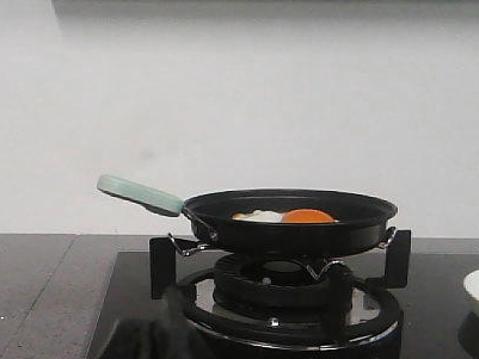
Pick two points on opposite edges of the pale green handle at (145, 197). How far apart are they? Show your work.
Physical size: about 6.2 cm
Edges: (98, 182), (182, 210)
Size in pixels = sqrt((182 - 98)^2 + (210 - 182)^2) = 89 px
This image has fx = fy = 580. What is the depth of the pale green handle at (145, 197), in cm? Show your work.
Depth = focal length * physical size / size in pixels = 580 * 6.2 / 89 = 40.4 cm
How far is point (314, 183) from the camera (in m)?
0.74
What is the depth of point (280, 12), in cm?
68.5
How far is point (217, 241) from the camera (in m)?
0.42
